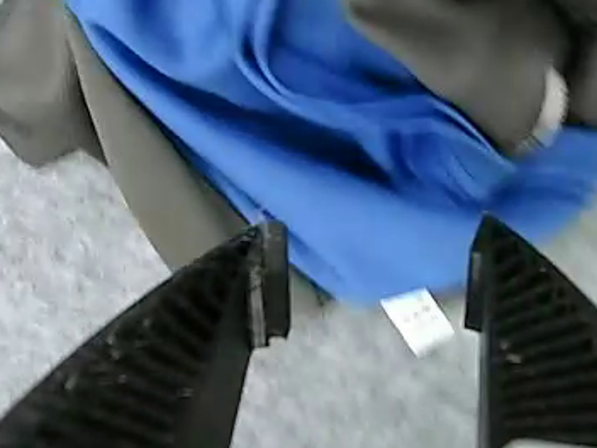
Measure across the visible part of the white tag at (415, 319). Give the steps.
Actual size ≈ 1.4 cm
Edges: (399, 331), (436, 305)
Apparent size = √((436 - 399)² + (331 - 305)²) = 45 px
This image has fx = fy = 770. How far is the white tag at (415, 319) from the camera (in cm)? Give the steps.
Distance = focal length × actual size / apparent size = 770 × 1.4 / 45 = 24.0 cm
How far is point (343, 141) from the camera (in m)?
0.205
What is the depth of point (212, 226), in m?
0.212
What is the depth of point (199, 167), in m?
0.211
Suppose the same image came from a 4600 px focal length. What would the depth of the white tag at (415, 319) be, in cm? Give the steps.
Distance = focal length × actual size / apparent size = 4600 × 1.4 / 45 = 143.1 cm
